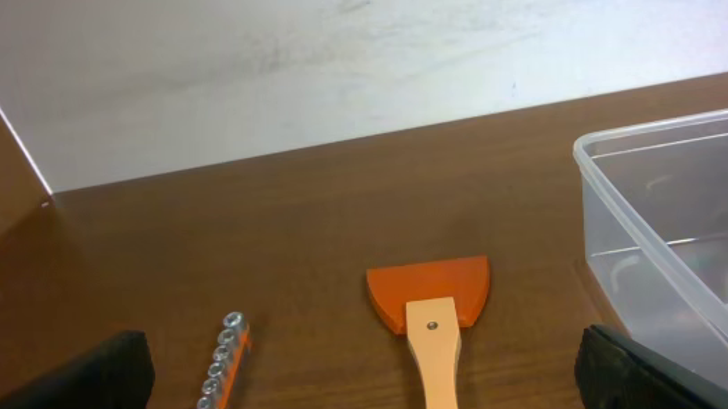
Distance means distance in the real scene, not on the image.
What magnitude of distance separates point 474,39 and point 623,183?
326 mm

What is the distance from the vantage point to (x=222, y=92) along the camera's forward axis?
1.994ft

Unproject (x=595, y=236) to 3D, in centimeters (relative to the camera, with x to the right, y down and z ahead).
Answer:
(15.2, 2.1, 29.4)

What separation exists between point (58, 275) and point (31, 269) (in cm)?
5.0

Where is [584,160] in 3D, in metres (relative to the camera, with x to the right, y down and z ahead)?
(0.134, -0.027, 0.272)

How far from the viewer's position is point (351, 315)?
344 millimetres

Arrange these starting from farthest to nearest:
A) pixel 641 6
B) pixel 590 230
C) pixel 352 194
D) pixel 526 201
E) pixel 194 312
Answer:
pixel 641 6, pixel 352 194, pixel 526 201, pixel 194 312, pixel 590 230

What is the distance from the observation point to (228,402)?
29.1 centimetres

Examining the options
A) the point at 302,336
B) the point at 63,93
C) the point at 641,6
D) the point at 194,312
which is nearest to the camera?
the point at 302,336

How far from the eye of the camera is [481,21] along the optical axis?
1.805 feet

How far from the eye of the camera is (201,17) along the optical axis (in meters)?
0.56

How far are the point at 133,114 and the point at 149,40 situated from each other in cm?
10.9

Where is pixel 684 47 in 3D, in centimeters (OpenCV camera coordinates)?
(40.5, -19.8, 55.5)

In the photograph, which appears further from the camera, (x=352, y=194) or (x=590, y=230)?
(x=352, y=194)

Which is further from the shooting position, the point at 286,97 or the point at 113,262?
the point at 286,97

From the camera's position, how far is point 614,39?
55.4 cm

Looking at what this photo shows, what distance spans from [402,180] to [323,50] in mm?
209

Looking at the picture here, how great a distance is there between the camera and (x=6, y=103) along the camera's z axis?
62.7 cm

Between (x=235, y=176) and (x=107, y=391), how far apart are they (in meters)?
0.54

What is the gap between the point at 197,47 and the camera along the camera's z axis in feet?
1.90

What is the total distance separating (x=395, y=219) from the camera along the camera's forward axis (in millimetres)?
442

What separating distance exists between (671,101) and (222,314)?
56.0 centimetres
